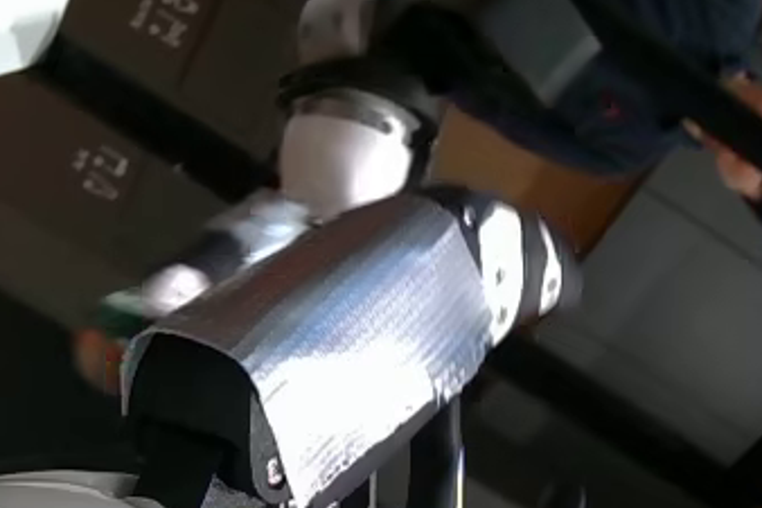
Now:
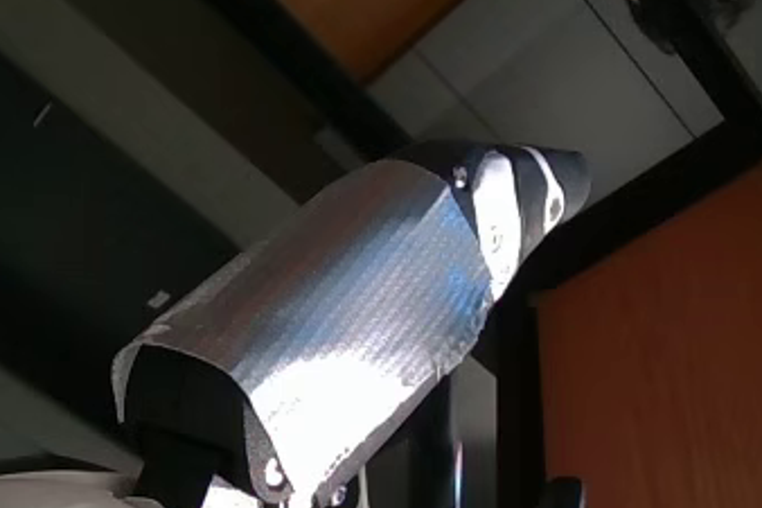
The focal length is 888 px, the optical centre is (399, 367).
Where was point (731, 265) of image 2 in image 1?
out of view
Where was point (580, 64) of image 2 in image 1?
[715, 285]
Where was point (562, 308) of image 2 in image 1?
out of view
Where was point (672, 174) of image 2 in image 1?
out of view
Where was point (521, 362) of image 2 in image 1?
out of view
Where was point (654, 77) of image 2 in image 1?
out of view
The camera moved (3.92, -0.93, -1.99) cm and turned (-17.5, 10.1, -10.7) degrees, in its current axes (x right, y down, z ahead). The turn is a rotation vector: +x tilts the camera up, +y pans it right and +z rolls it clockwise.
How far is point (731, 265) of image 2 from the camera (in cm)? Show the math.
Same point in image 1: out of view, so can't triangulate
Depth by eye ~ 74.1 cm
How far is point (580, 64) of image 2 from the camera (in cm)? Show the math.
Same point in image 1: (715, 285)
Lens distortion: small
Corrected for the turn = (715, 285) rotated by (17.5, -10.1, 10.7) degrees = (598, 56)
Parallax in x = 598 - 580 = 18 px
Pixels from centre = 598 - 399 = 199 px
Depth = (focal length * move right - pixels from centre * move ahead) / parallax = (888 * 3.92 - 199 * (-1.99)) / 18 = (3480.96 - (-396.01)) / 18 = 3876.97 / 18 = 215.4 cm
